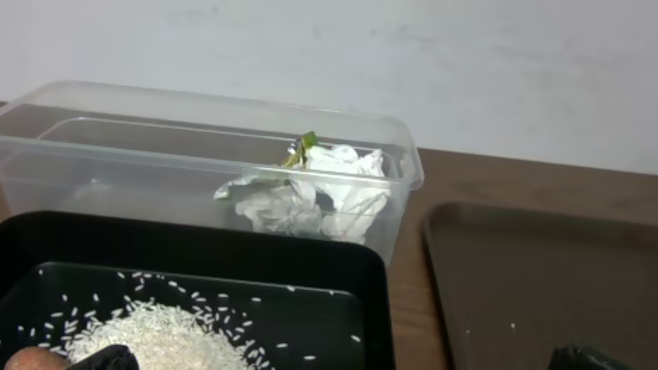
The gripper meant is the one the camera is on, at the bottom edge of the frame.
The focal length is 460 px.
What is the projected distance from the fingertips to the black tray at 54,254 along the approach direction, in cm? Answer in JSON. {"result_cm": 21.8}
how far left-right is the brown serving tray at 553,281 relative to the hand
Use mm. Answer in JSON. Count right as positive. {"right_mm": 187}
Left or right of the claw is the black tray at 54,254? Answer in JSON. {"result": "left"}
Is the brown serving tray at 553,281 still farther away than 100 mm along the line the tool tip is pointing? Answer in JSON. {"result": true}
